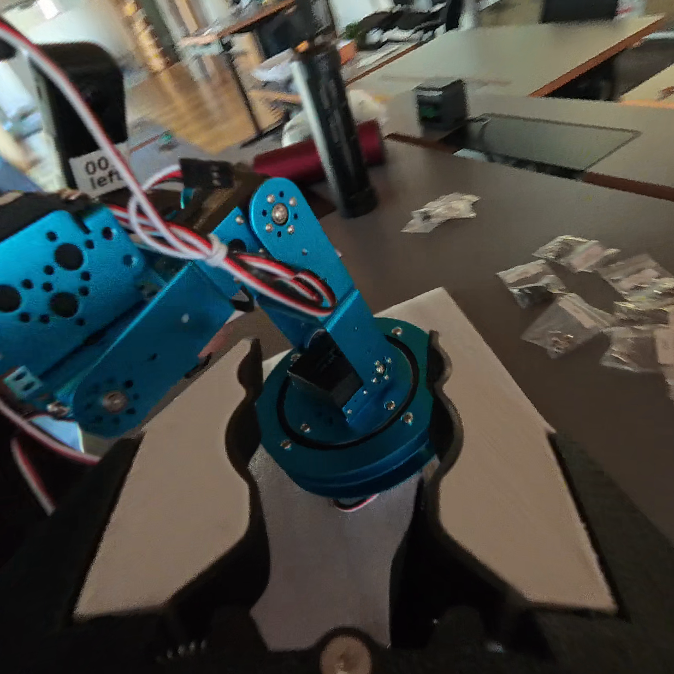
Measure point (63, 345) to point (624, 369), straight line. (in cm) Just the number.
32.3
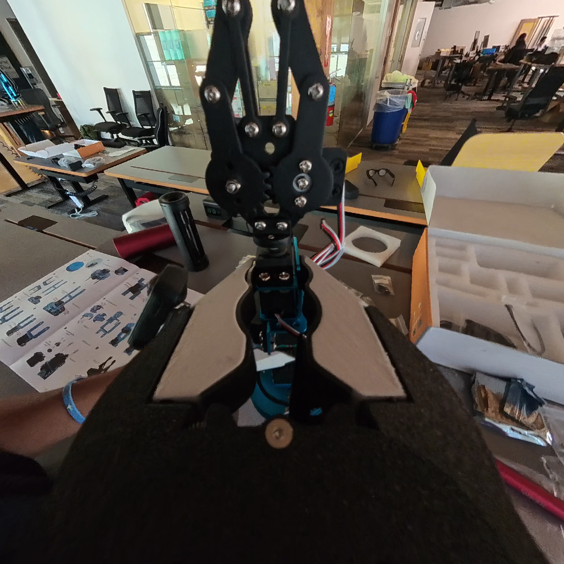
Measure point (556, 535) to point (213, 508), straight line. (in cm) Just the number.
44.2
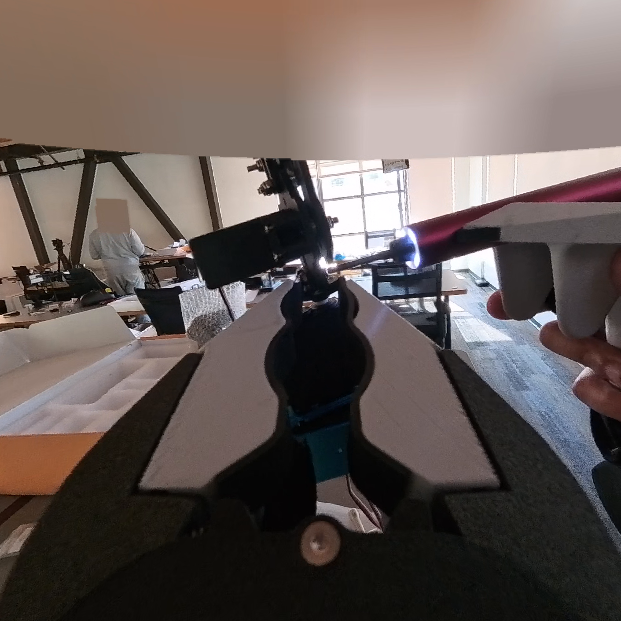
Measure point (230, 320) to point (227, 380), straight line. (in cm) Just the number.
62.5
